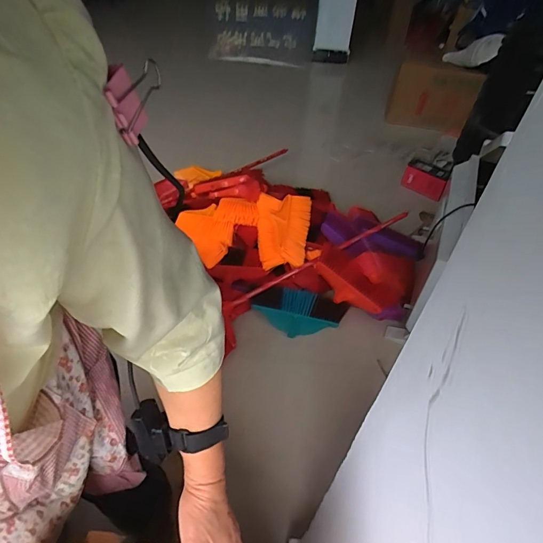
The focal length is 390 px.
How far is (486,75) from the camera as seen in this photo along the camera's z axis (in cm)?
205.0

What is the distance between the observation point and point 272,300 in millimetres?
1579

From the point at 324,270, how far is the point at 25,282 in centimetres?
147.1

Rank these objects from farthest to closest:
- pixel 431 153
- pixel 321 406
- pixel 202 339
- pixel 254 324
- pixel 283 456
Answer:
pixel 431 153 > pixel 254 324 > pixel 321 406 > pixel 283 456 > pixel 202 339

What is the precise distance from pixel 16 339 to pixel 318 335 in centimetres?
136.9

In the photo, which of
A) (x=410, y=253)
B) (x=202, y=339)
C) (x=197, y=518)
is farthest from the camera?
(x=410, y=253)

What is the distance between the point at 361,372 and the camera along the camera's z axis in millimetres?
1395

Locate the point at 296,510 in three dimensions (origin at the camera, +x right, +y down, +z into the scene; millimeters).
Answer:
(68, 653, 1069)

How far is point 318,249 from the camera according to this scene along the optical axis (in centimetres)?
166.5

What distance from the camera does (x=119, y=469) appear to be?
60.8 cm

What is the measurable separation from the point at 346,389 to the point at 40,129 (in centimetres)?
135.4

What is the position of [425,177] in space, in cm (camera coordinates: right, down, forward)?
(85.4, -51.8, 216.7)

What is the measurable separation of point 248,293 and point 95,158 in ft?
4.64

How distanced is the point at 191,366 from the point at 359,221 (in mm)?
1588

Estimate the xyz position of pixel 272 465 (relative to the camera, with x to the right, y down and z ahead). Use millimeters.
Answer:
(4, 585, 1183)

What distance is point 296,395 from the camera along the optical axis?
1377 millimetres

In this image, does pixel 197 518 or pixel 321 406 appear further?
pixel 321 406

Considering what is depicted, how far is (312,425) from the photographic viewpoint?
1.29 meters

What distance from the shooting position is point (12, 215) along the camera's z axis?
14.9cm

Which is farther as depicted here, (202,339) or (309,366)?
(309,366)

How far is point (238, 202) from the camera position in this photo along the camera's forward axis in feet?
5.73

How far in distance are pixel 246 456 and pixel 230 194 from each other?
1114 millimetres

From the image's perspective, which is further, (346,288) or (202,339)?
(346,288)
